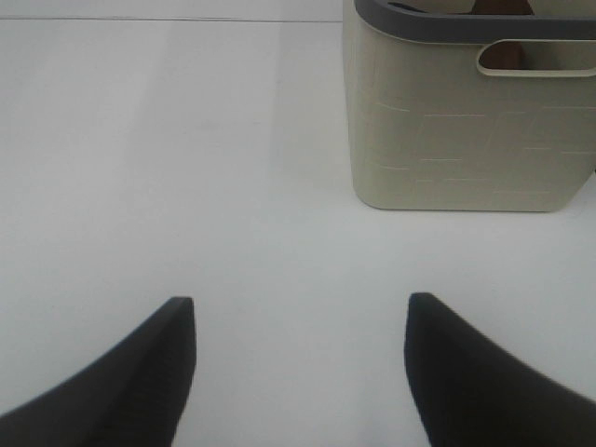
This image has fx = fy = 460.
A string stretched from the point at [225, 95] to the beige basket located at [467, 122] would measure 32.4 cm.
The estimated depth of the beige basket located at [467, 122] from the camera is 35.6 cm.
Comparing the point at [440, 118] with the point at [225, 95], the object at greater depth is the point at [225, 95].
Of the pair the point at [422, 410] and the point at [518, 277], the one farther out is the point at [518, 277].
